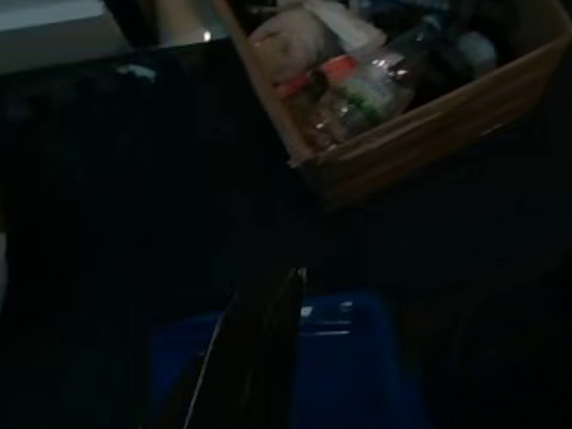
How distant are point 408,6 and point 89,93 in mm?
378

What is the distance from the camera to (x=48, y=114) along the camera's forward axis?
85.0cm

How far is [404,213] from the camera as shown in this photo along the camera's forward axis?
0.78m

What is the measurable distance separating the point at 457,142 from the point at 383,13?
164mm

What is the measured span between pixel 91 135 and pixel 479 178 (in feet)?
1.45

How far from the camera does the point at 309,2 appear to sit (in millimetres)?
777

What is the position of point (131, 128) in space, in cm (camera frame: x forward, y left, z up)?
(83.9, 17.3, 9.8)

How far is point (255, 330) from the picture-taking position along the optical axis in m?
0.10

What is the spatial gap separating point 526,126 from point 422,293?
0.23 meters

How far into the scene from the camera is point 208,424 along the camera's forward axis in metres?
0.08

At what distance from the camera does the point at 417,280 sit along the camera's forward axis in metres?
0.76

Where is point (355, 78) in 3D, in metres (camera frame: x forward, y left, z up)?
(0.718, -0.069, 0.137)

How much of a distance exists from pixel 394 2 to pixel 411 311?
0.33m

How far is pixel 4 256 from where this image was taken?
2.566 ft

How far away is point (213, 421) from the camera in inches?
2.99

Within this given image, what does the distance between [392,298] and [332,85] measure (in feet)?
0.76

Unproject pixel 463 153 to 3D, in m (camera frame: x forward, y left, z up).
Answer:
(0.794, -0.200, 0.068)

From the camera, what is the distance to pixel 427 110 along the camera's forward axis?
64.5 centimetres
